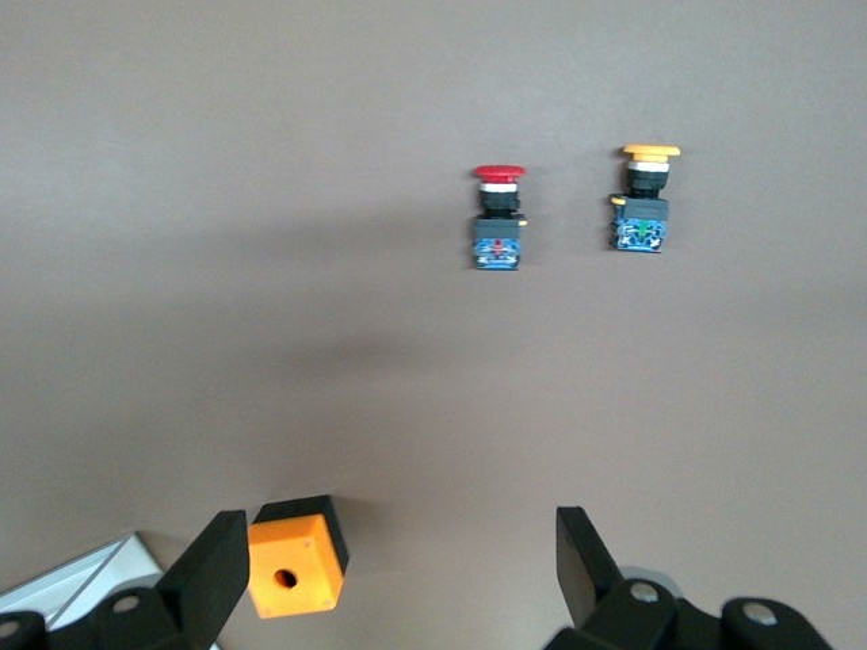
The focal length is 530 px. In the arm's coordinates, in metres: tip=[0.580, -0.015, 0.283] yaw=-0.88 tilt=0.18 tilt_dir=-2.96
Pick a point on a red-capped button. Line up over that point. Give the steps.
Red-capped button: at (492, 172)
Going straight down, the gripper lands at: (450, 305)
Offset right in the image ≈ 0.034 m
Offset up in the image ≈ 0.107 m
Image right, in the arm's axes = (cos(yaw), sin(yaw)) = (cos(-0.88), sin(-0.88)) = (0.637, -0.771)
Image up, in the arm's axes = (-sin(yaw), cos(yaw)) = (0.771, 0.637)
Move = offset right × image right + offset up × image up = 0.034 × (0.637, -0.771) + 0.107 × (0.771, 0.637) = (0.104, 0.042) m
New position = tip + move = (0.580, -0.015) + (0.104, 0.042) = (0.684, 0.027) m
Length of the move = √(0.104² + 0.042²) = 0.112 m
Lined up before the move (within 0.02 m)? 0.112 ≥ 0.02, so no
